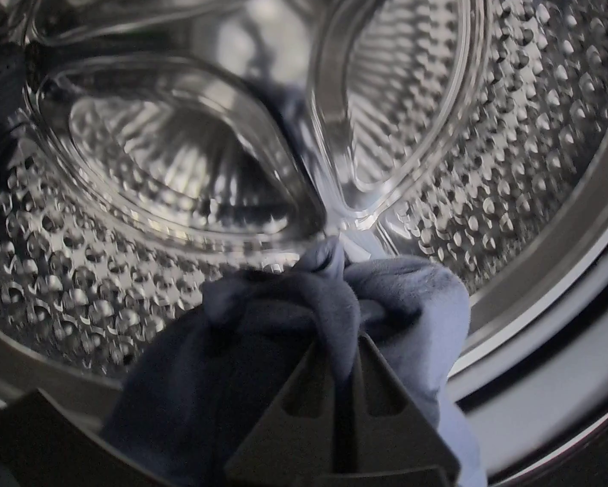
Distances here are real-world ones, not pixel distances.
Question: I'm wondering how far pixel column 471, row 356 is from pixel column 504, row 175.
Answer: They're about 0.186 m apart.

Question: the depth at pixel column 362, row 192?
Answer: I'd say 0.302 m.

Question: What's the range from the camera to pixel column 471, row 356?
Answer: It's roughly 0.102 m from the lens.

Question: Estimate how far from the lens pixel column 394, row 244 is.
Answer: Its depth is about 0.301 m.

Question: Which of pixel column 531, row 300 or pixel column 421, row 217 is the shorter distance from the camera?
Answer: Should be pixel column 531, row 300.

